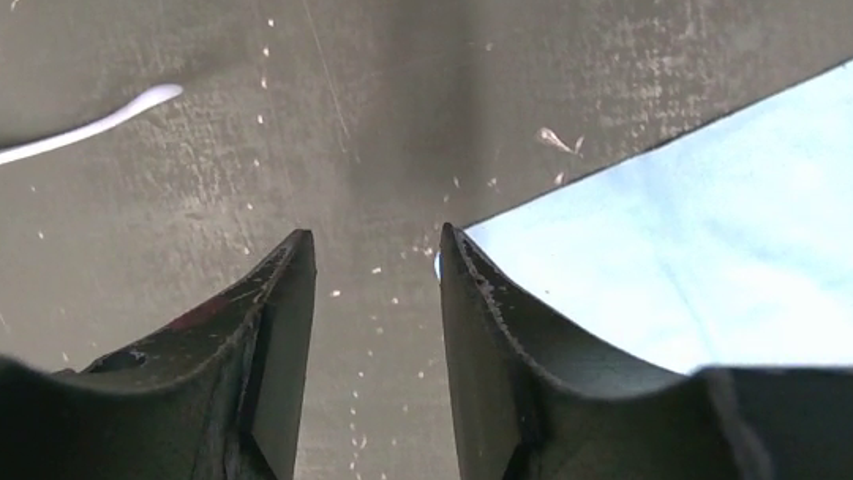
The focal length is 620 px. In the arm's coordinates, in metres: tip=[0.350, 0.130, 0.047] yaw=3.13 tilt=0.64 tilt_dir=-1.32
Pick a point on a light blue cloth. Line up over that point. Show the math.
Light blue cloth: pixel (738, 245)
Going straight down, the gripper lands at: (400, 198)
Error right in the picture ≈ 0.093 m
Error up in the picture ≈ -0.008 m
Picture right, in the arm's axes = (cos(yaw), sin(yaw)) = (cos(3.13), sin(3.13)) = (-1.000, 0.012)
Picture up, in the arm's axes = (-sin(yaw), cos(yaw)) = (-0.012, -1.000)
Move = error right × picture right + error up × picture up = 0.093 × (-1.000, 0.012) + (-0.008) × (-0.012, -1.000) = (-0.093, 0.009) m
Target = tip + move = (0.350, 0.130) + (-0.093, 0.009) = (0.257, 0.139) m
Distance to move = √((-0.093)² + 0.009²) = 0.093 m
Already lined up (within 0.02 m)? 0.093 ≥ 0.02, so no
